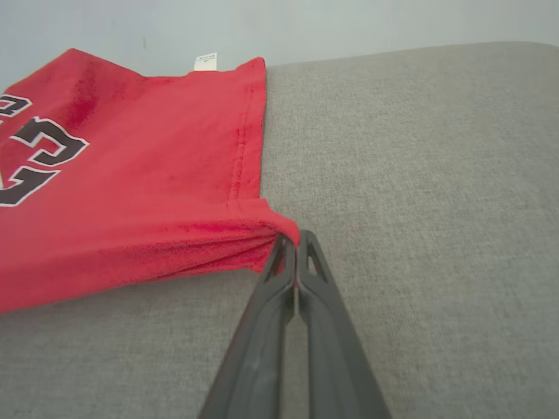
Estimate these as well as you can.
**Estimate the distance from the camera to the point at <349, 223>.**
It's 0.150 m away.

**Estimate the distance from the camera to the point at <415, 327>.**
It's 0.114 m away.

**Estimate the distance from the camera to the point at <506, 201>.**
It's 0.143 m away.

**Estimate the distance from the camera to the point at <552, 28>.**
It's 0.391 m away.

**Estimate the distance from the camera to the point at <304, 43>.**
It's 0.447 m away.

